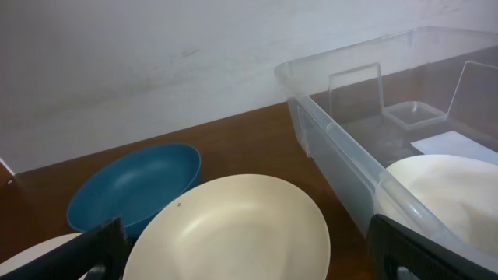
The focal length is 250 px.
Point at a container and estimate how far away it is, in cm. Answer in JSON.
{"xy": [398, 89], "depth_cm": 46.3}
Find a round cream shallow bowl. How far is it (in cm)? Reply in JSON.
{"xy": [241, 230], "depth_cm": 31.5}
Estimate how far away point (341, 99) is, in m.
0.457
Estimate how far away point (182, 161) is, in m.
0.456
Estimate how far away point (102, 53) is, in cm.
52.5
